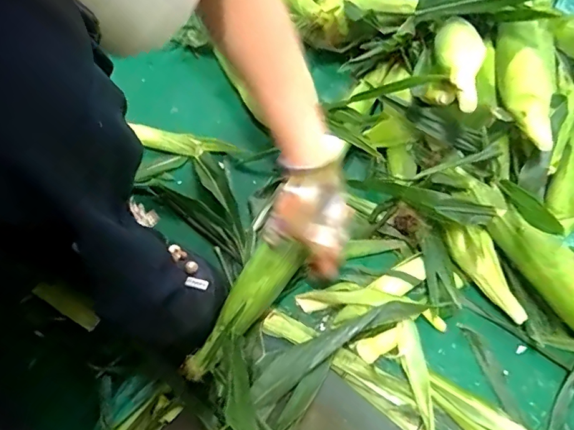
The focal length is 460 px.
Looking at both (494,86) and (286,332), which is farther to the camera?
(494,86)

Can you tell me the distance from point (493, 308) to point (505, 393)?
0.324 feet

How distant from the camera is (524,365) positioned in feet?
1.764

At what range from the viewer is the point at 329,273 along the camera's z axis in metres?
0.502

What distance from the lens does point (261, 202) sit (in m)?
0.640

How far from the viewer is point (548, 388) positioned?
0.524 metres

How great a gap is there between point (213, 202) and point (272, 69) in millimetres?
260

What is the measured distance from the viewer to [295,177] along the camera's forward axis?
0.434 metres

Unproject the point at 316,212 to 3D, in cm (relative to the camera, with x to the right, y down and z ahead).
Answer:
(2.9, -0.2, 45.9)

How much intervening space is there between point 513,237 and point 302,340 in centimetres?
27.4

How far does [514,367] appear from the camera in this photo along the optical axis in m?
0.536

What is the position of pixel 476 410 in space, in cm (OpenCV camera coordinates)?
(20.7, 21.3, 50.3)

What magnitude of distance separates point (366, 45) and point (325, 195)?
375 mm

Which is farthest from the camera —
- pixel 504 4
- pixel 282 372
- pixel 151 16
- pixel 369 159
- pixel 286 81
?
pixel 369 159

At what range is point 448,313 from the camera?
21.78 inches

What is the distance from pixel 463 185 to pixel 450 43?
17.3cm

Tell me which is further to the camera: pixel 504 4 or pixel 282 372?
pixel 504 4

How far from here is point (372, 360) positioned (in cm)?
53.0

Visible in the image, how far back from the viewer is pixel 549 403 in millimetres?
517

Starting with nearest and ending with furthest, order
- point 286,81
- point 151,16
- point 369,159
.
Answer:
point 151,16 < point 286,81 < point 369,159

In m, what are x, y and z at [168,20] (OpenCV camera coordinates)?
(-0.080, -0.132, 0.308)

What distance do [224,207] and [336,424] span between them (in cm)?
30.1

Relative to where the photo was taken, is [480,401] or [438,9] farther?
[438,9]
